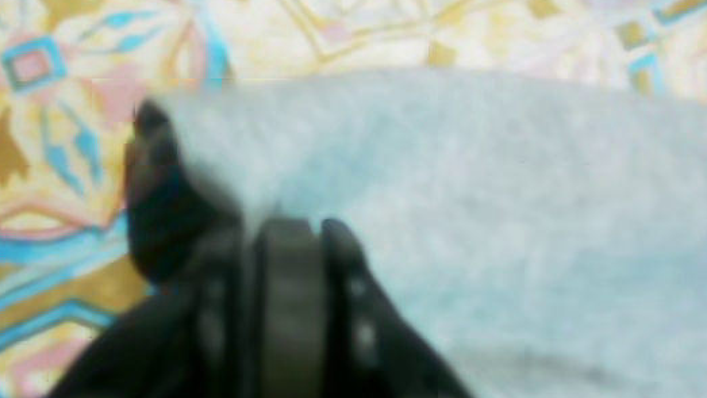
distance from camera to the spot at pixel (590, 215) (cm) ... 16.7
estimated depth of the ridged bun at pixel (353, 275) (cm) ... Not found
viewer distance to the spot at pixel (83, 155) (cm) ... 16.6
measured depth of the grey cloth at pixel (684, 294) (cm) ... 17.1
